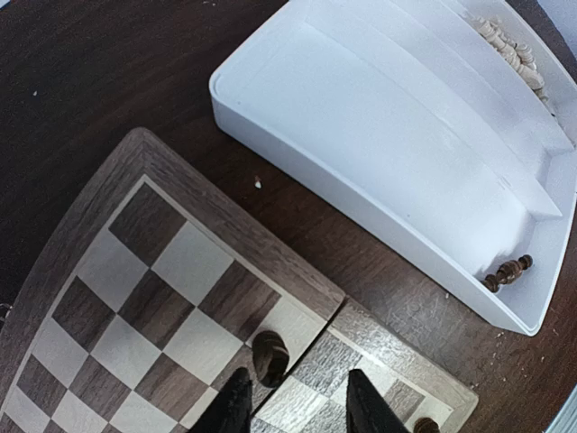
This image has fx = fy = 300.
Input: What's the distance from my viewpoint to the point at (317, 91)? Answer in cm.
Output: 18.2 cm from the camera.
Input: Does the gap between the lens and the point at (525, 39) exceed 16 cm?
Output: yep
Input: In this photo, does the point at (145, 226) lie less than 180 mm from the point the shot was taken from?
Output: yep
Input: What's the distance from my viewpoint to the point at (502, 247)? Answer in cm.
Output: The camera is 20.6 cm from the point at (502, 247).
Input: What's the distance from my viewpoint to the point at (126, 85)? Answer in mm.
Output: 161 mm, roughly.
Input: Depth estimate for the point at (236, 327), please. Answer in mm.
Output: Roughly 142 mm.
